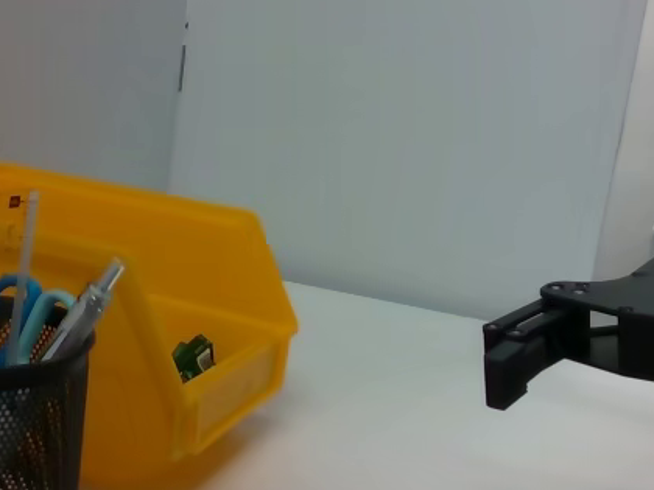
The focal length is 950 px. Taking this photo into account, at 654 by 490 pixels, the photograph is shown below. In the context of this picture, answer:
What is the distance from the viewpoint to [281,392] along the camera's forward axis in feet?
1.982

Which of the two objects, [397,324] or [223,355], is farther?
[397,324]

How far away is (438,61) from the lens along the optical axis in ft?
2.714

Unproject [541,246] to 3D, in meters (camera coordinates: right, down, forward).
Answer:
(0.182, 0.001, 0.831)

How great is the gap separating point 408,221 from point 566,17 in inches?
8.46

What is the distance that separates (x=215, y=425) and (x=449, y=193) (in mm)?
443

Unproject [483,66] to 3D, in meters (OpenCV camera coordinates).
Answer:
(0.132, -0.153, 0.818)

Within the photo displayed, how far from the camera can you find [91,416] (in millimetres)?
435

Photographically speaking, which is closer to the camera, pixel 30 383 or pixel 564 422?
pixel 30 383

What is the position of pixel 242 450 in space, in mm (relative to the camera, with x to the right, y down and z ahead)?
(-46, 111, 514)

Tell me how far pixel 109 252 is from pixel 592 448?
0.331 m

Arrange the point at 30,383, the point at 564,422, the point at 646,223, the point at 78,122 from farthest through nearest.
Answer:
the point at 646,223, the point at 78,122, the point at 564,422, the point at 30,383

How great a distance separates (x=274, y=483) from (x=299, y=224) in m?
0.426

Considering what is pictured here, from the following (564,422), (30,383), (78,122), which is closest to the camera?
(30,383)

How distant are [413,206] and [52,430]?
0.565 m

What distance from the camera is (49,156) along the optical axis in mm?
697

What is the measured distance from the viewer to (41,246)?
16.60 inches

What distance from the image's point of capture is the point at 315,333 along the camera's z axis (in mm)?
736

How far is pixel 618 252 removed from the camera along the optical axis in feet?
8.024

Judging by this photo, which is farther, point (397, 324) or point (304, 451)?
point (397, 324)

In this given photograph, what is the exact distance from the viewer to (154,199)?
1.789ft

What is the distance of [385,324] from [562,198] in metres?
0.186

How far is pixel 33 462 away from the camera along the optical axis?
1.060 ft
